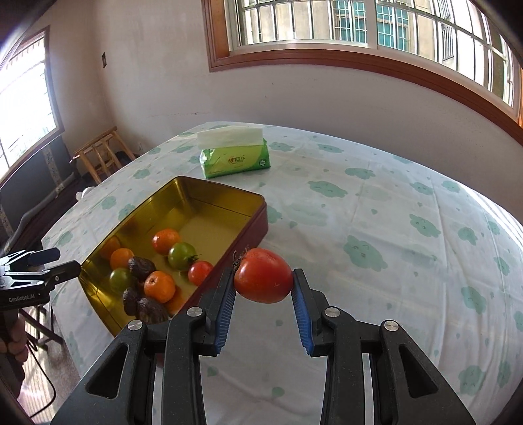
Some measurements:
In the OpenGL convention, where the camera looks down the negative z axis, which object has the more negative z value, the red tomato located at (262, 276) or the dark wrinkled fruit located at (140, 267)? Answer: The dark wrinkled fruit
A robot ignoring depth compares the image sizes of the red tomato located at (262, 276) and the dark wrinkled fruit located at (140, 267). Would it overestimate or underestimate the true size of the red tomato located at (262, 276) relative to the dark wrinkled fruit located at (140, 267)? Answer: Overestimate
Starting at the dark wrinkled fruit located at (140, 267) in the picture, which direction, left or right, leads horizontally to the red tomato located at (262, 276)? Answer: Right
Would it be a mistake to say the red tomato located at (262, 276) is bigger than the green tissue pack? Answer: Yes
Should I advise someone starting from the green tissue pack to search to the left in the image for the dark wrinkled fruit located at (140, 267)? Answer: Yes
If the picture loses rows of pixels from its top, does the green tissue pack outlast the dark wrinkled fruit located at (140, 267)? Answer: No
